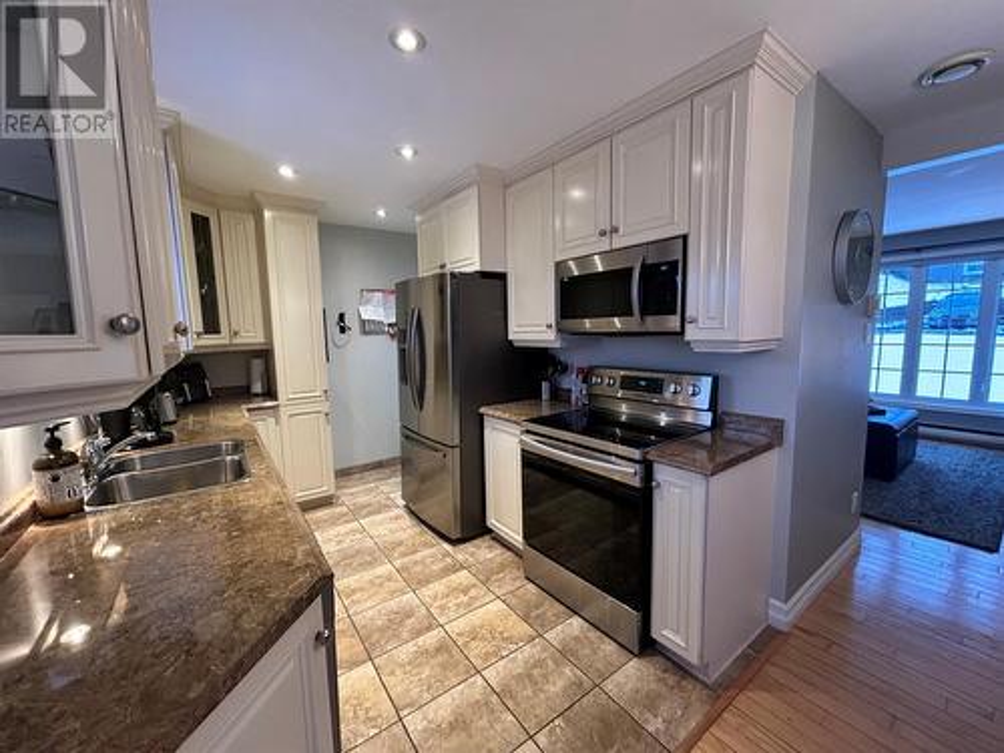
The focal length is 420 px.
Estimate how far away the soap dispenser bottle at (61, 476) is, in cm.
121.3
